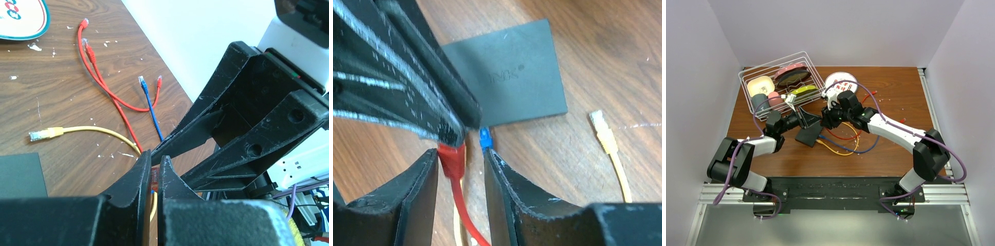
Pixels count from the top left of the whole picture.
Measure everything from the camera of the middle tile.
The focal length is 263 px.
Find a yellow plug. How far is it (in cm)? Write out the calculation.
Position in the image: (601, 128)
Edges: (594, 111), (631, 198)
Span in pixels = √((631 - 594)² + (198 - 111)²) = 95 px
Real span ≈ 9.1 cm
Distance = focal length · real span / span in pixels = 263 · 9.1 / 95 = 25.2 cm
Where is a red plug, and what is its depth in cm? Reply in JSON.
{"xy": [452, 161], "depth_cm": 13.9}
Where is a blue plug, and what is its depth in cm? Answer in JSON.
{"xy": [485, 138], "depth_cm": 27.8}
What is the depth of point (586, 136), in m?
0.269
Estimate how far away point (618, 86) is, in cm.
26.5
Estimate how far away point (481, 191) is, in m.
0.292
